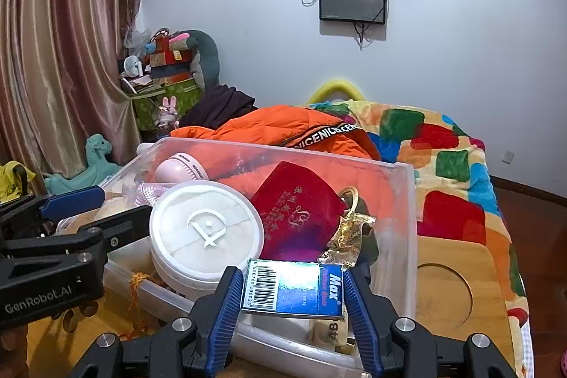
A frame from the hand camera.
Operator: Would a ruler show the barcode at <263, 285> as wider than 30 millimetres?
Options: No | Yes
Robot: No
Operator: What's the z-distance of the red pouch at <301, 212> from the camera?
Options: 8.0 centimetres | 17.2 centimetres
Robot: 17.2 centimetres
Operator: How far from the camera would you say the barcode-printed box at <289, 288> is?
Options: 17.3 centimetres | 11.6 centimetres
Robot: 11.6 centimetres
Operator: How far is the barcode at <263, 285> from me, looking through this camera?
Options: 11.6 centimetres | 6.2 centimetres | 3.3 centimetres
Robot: 11.6 centimetres
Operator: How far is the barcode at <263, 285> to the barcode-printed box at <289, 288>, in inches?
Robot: 0.5 inches.
